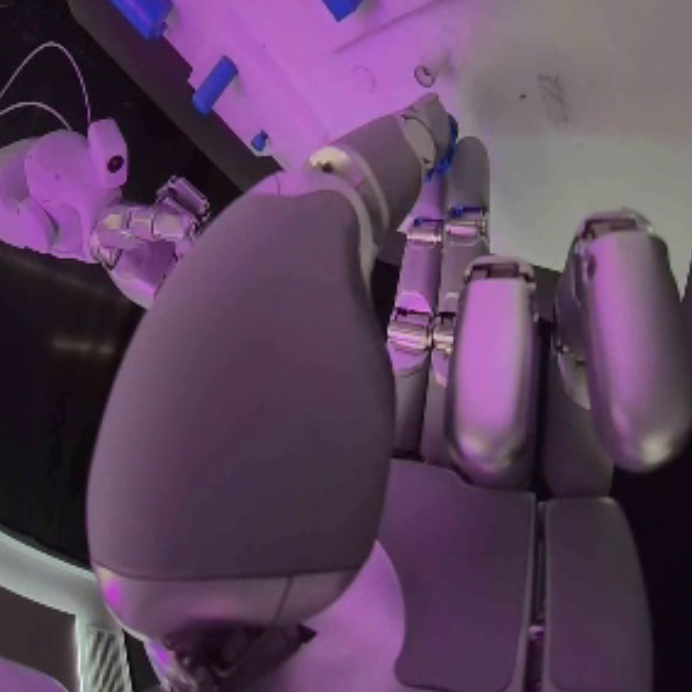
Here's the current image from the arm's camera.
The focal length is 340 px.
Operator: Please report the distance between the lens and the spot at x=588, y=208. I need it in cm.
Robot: Approximately 13.9 centimetres.
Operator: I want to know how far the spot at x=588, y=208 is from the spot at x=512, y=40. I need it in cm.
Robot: Somewhere around 8.6 centimetres.
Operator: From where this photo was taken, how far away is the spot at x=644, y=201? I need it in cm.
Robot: That's 10.9 centimetres.
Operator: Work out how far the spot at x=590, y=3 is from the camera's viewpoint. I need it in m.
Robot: Roughly 0.063 metres from the viewpoint.
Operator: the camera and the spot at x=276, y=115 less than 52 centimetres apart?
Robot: Yes.
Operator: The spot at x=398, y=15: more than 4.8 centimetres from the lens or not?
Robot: Yes.
